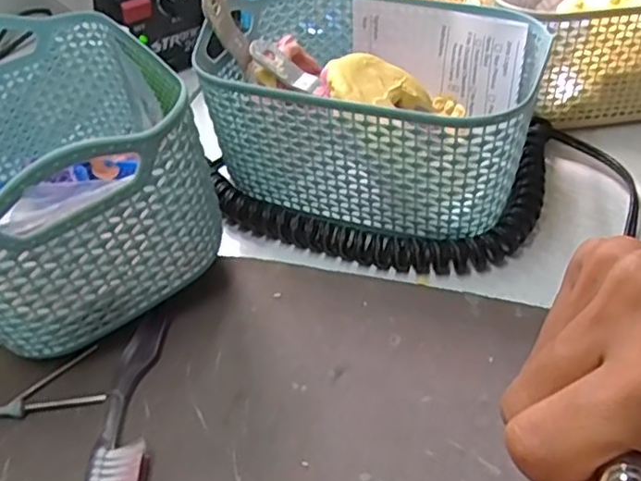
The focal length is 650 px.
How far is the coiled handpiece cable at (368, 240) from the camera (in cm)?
33.7
